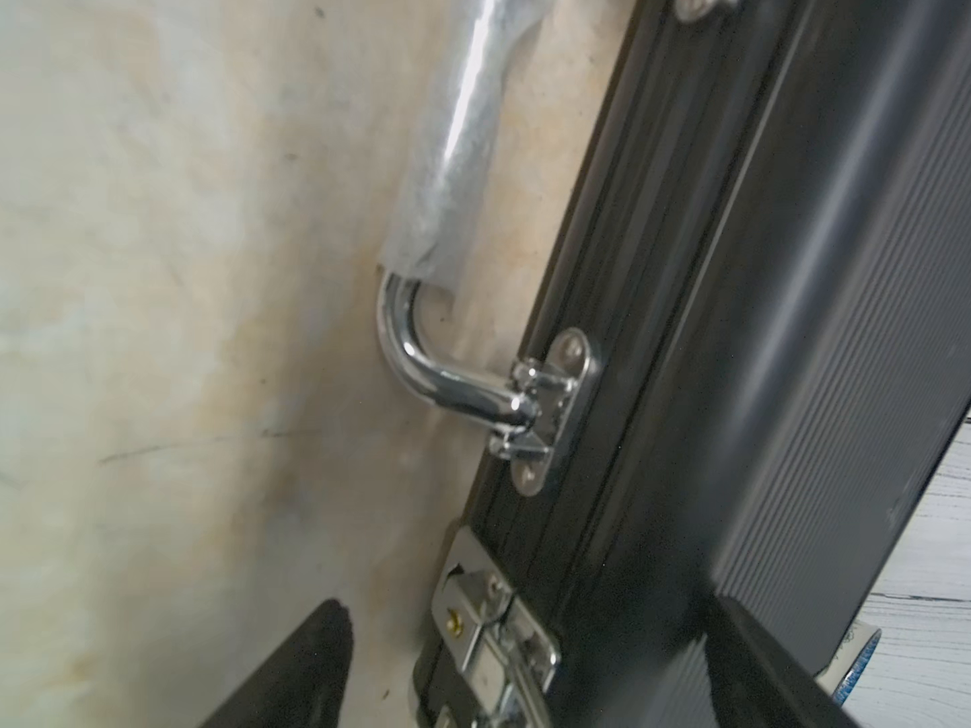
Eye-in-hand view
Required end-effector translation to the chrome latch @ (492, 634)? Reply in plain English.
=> Using the gripper's own axes, the move from the fingertips to the chrome latch @ (492, 634) is 0.009 meters left, 0.011 meters down and 0.002 meters forward.
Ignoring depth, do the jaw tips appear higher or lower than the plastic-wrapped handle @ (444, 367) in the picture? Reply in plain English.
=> In the picture, the jaw tips appear lower than the plastic-wrapped handle @ (444, 367).
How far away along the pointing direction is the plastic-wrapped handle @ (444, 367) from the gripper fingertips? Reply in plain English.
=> Along the gripper's pointing direction, the plastic-wrapped handle @ (444, 367) lies ahead of the fingertips by 0.022 meters.
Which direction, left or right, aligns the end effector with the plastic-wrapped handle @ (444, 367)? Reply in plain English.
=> Compared with the jaws, the plastic-wrapped handle @ (444, 367) is off to the left.
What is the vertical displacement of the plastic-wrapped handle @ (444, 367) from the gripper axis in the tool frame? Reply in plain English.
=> Viewed through the wrist-mounted camera, the plastic-wrapped handle @ (444, 367) is displaced vertically from the gripper's boresight by 0.041 meters up.
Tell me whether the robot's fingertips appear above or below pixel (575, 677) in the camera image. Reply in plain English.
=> The robot's fingertips appear above pixel (575, 677) in the camera image.
